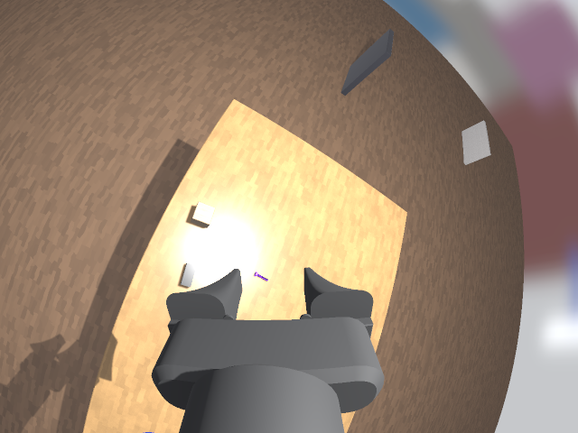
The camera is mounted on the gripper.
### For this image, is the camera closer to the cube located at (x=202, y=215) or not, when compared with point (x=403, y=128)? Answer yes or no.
Yes

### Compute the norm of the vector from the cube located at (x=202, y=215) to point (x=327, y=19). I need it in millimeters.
2553 millimeters

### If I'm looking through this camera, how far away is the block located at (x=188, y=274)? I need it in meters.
0.525 meters

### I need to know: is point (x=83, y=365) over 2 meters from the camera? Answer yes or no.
No

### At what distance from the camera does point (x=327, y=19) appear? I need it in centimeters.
213.1 centimeters

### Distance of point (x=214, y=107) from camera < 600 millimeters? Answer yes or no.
No

